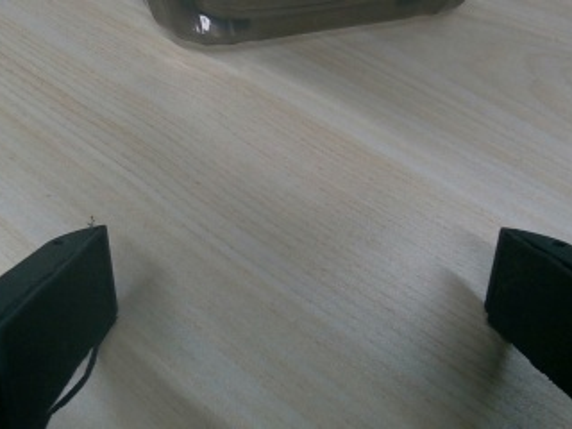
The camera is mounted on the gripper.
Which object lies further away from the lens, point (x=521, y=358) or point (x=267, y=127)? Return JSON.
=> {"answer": "point (x=267, y=127)"}
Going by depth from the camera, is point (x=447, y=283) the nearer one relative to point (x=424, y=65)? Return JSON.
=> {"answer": true}
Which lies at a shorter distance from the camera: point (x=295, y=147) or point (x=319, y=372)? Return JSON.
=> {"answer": "point (x=319, y=372)"}
